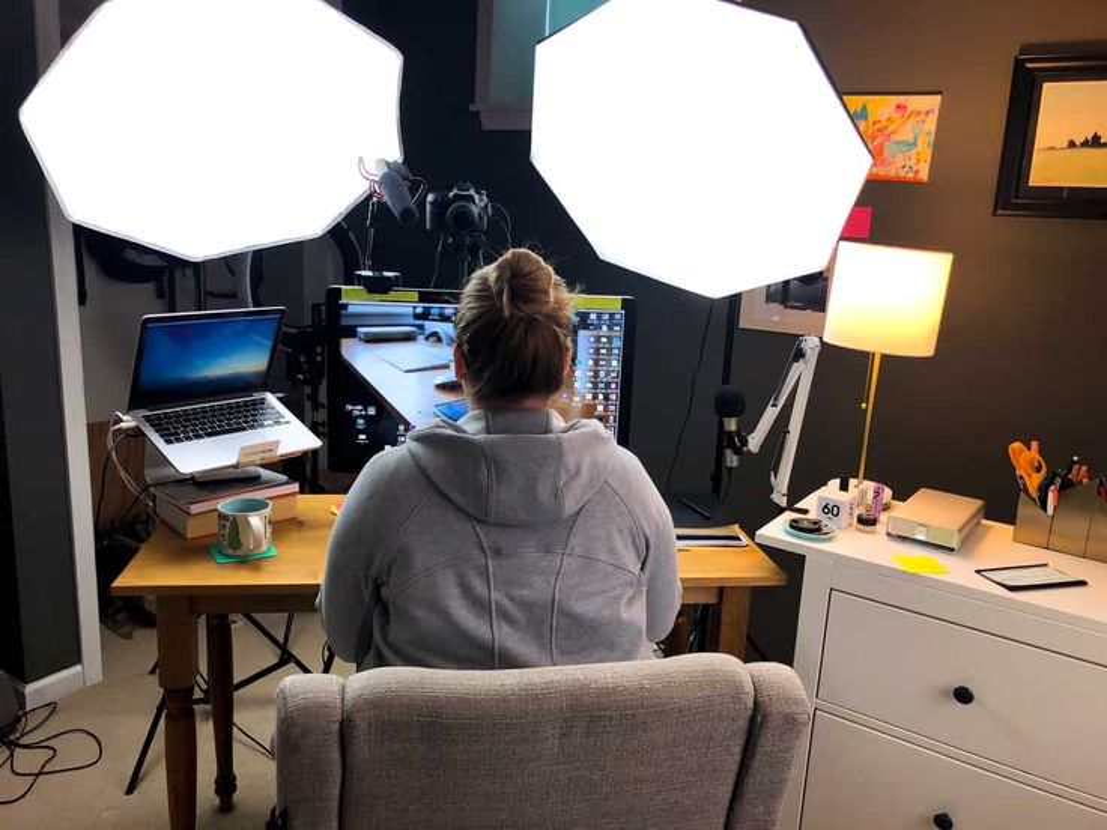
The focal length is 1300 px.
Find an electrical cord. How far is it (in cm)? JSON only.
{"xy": [689, 397], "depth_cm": 322.0}
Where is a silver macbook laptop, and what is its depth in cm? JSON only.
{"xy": [212, 390], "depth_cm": 260.4}
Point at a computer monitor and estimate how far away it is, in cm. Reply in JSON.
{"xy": [420, 358], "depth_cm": 268.2}
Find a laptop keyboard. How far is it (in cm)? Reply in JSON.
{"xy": [214, 420], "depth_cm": 259.4}
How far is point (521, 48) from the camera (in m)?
3.34
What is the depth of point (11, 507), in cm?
298.7
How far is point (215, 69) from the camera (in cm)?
256.6
